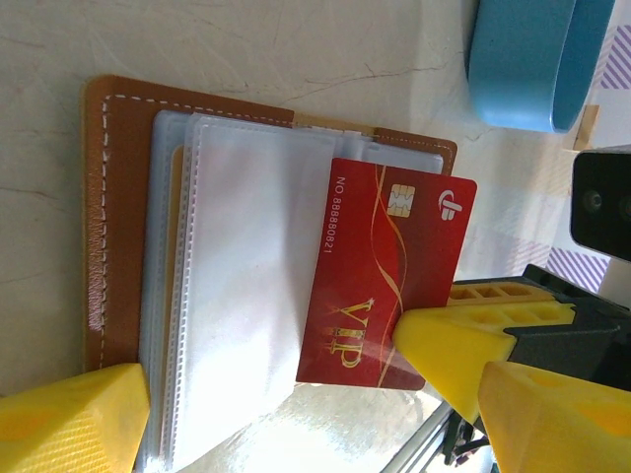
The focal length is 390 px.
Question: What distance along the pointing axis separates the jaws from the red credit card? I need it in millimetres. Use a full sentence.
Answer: Depth-wise, along the approach, the red credit card lies in front of the fingers by 50 mm.

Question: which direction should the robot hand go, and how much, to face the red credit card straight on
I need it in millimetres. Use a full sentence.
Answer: Pointing the fingers straight at the red credit card calls for a shift of 25 mm right and 3 mm up.

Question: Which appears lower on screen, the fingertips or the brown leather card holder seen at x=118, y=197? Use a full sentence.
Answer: The fingertips are lower in the picture.

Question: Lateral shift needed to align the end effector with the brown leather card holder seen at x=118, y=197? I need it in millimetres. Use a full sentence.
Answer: To be in line with the brown leather card holder, the fingertips should slide 40 mm left.

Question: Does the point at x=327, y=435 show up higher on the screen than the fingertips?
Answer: No.

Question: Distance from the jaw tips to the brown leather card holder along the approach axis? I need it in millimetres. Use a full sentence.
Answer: The fingertips would draw level with the brown leather card holder after a forward move of 8 mm.

